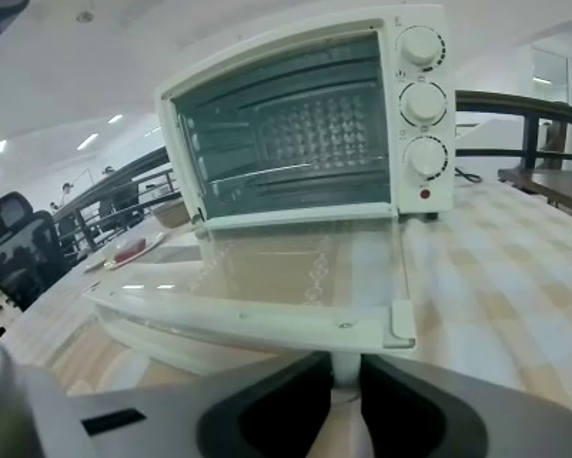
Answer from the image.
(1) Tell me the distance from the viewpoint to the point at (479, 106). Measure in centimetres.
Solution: About 52.9 cm.
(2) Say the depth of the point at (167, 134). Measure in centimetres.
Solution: About 34.5 cm.
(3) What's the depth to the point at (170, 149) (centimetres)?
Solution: About 35.4 cm.
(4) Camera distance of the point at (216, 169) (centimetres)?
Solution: About 41.5 cm.
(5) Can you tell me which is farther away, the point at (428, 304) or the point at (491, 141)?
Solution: The point at (491, 141).
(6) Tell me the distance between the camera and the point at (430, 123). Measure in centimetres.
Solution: About 19.1 cm.
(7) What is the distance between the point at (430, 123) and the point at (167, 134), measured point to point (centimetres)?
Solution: About 38.4 cm.
